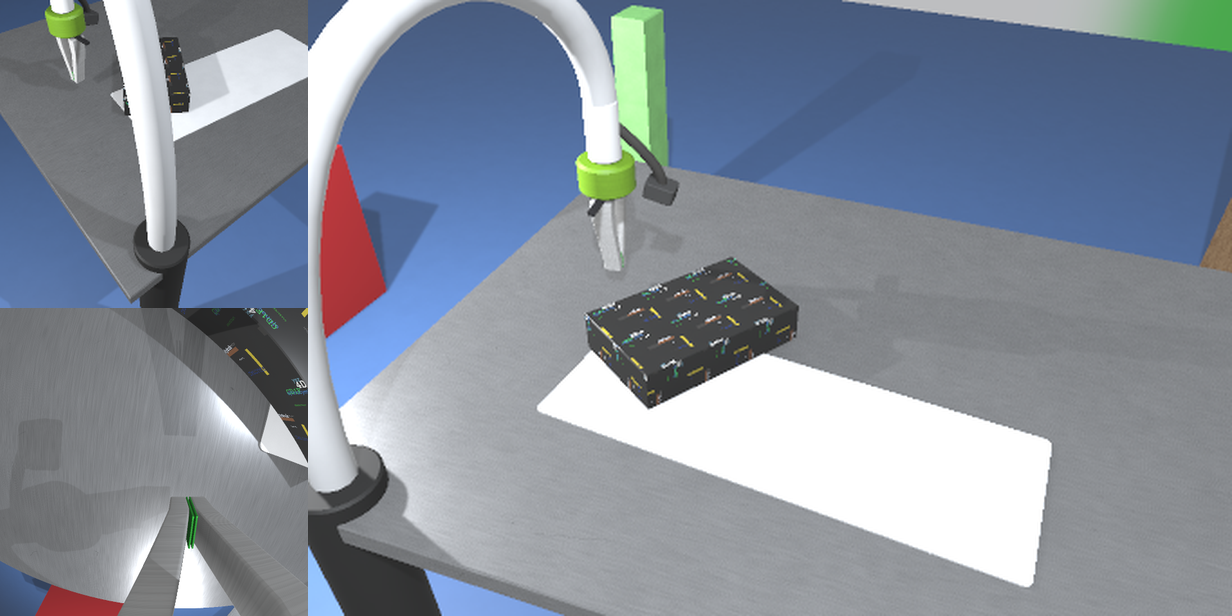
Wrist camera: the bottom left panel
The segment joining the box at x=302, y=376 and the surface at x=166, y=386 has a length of 3.6 inches.
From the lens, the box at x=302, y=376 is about 2.7 inches away.
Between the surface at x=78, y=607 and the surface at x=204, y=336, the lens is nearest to the surface at x=204, y=336.
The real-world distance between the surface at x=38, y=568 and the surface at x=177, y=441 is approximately 9.5 inches.
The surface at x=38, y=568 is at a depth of 7.2 inches.
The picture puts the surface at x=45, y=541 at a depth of 6.6 inches.
